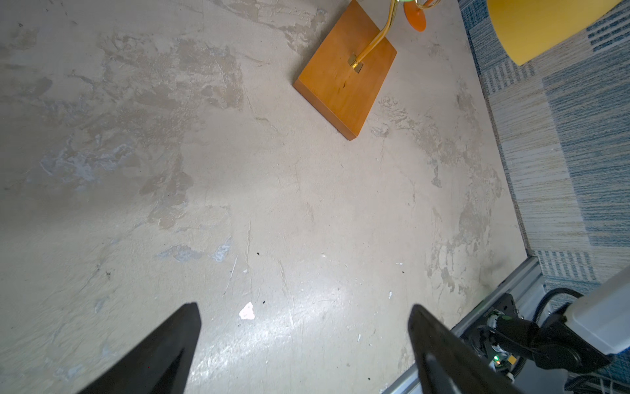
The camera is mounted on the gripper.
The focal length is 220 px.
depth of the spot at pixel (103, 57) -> Estimated at 22.5 cm.
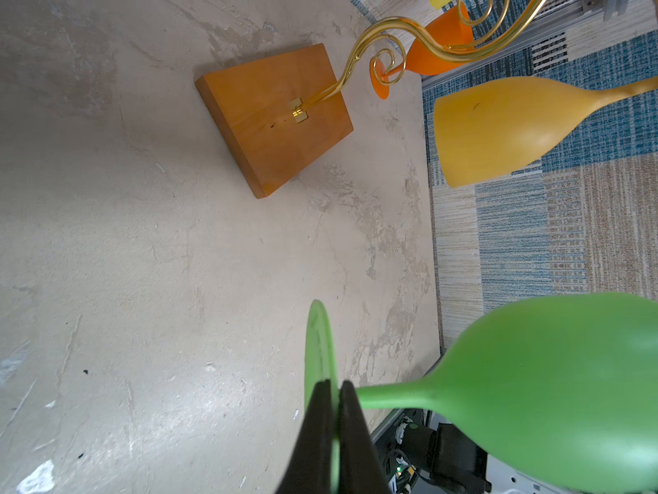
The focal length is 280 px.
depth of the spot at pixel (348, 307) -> Estimated at 43.9 cm.
